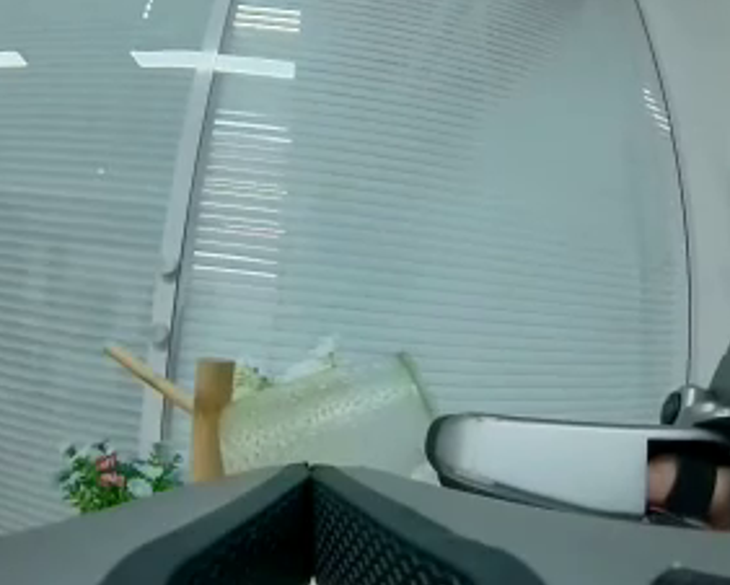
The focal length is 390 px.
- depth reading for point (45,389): 19.7 in
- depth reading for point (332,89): 25.5 in
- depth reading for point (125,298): 21.3 in
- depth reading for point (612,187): 29.9 in
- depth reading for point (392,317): 25.2 in
